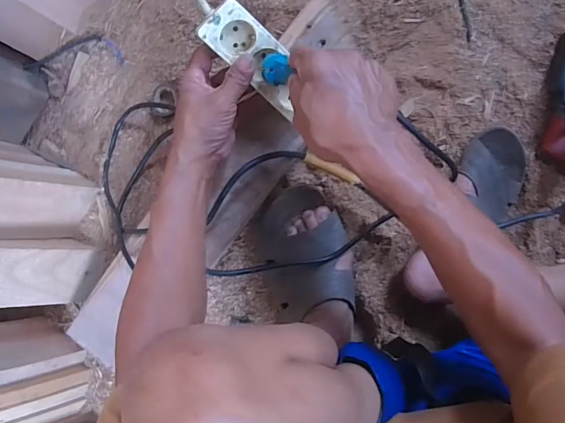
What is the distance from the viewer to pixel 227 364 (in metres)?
0.258

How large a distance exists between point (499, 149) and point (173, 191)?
1.452 feet

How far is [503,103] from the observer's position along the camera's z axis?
0.590 m

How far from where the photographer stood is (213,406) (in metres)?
0.226

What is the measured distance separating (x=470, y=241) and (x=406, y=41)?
37.2cm

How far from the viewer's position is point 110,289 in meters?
0.569

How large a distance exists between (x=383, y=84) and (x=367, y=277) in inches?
12.83

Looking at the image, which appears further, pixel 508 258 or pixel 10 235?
pixel 10 235

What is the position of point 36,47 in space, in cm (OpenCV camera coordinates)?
(-40.5, -26.4, 62.0)

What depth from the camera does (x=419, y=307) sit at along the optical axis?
627 millimetres

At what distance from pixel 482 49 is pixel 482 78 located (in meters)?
0.046

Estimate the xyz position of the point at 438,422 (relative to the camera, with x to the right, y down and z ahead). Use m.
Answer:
(0.138, 0.190, 0.349)

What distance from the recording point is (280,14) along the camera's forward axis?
0.574 metres

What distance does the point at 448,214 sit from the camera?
13.16 inches

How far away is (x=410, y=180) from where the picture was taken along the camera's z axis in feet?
1.128

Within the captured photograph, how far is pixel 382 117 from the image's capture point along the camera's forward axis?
35.6cm

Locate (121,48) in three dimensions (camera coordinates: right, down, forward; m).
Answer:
(-0.252, -0.251, 0.632)

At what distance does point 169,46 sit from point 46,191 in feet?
0.905

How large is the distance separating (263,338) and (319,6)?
407 millimetres
